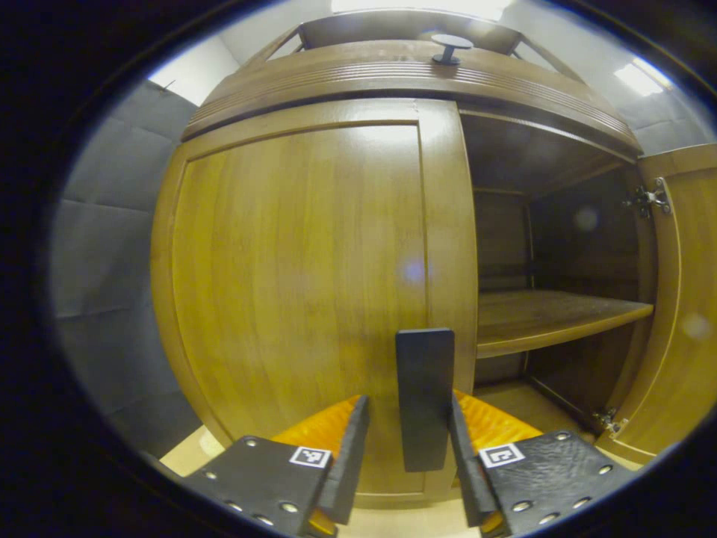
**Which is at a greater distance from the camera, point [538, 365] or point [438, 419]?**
Point [538, 365]

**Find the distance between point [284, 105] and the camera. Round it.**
16 centimetres

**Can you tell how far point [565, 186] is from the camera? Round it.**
29 centimetres

